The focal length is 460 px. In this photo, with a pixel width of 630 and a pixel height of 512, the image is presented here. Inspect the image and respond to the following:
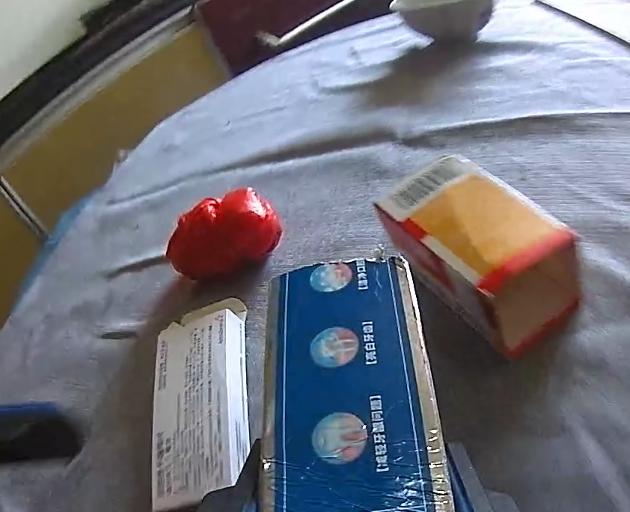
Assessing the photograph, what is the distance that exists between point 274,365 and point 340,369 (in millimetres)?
17

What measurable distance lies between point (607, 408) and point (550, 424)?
0.02 m

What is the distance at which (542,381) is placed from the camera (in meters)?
0.16

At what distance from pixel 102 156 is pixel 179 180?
0.953ft

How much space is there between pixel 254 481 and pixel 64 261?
426mm

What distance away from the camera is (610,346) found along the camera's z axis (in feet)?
0.51

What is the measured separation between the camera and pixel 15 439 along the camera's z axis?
0.12 meters

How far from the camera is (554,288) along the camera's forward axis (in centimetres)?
15.8

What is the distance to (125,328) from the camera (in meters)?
0.30

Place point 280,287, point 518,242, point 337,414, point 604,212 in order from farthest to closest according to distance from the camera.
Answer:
point 604,212 > point 518,242 > point 280,287 > point 337,414

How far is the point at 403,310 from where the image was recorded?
11.5 cm

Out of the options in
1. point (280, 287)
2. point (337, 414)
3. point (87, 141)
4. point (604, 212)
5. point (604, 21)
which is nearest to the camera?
point (337, 414)

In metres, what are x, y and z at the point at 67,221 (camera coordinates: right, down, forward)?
(-0.302, -0.052, 0.506)

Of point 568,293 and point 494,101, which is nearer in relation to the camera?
point 568,293

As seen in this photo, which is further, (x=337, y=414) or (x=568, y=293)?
(x=568, y=293)

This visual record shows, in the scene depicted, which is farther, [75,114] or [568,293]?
[75,114]

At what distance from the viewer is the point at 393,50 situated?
0.49 m

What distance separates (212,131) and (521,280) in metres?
0.44

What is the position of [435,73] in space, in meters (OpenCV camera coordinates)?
(0.108, -0.174, 0.399)

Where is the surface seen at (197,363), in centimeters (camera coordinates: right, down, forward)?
(-5.8, 5.1, 21.7)

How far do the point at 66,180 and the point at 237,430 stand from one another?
57.4 centimetres

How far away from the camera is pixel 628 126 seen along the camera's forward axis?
0.25m

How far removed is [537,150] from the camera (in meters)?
0.26
